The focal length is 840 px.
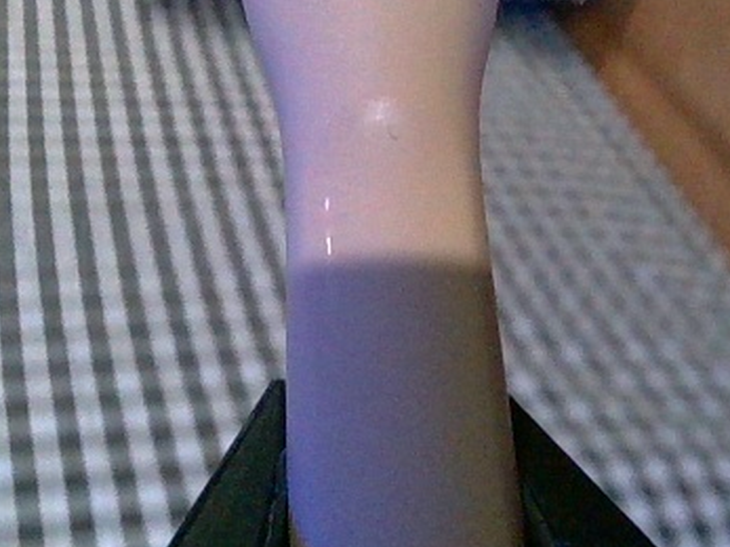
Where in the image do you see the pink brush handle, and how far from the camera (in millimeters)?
[367,70], 94 millimeters

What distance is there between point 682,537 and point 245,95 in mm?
396

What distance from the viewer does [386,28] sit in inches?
3.72

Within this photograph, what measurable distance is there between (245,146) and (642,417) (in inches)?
11.83

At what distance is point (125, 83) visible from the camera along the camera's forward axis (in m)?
0.57

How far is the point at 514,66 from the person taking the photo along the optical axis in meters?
0.75

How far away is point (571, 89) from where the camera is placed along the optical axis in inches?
28.72

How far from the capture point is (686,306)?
0.58 meters

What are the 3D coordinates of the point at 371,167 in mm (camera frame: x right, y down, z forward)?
(1, -12, 90)

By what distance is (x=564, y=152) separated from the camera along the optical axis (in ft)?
2.20

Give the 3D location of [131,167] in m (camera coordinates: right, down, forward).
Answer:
(-0.147, -0.067, 0.516)

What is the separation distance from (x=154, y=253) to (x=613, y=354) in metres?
0.28

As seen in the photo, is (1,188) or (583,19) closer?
(1,188)

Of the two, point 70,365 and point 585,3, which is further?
point 585,3

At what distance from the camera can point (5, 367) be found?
39.4cm

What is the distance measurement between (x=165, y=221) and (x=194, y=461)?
0.530 feet

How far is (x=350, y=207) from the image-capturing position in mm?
90

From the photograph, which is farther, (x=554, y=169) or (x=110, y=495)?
(x=554, y=169)
